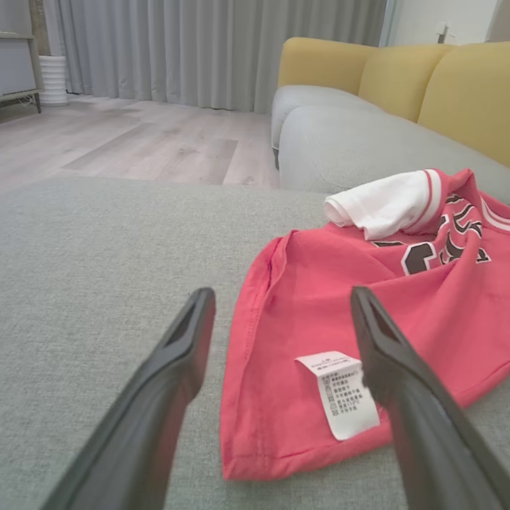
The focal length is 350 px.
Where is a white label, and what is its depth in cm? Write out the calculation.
Position in the image: (348, 401)
Opposite edges: (324, 353), (362, 430)
Span in the image = √((362 − 324)² + (430 − 353)²) = 86 px
True span ≈ 4.3 cm
Depth = focal length × true span / span in the image = 350 × 4.3 / 86 = 17.5 cm
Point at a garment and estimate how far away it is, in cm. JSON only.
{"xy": [474, 271], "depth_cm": 27.1}
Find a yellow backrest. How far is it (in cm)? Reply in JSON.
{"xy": [398, 69], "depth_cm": 184.2}
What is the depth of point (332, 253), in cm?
26.9
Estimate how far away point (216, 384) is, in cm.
19.0
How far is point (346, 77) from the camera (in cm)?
256.8
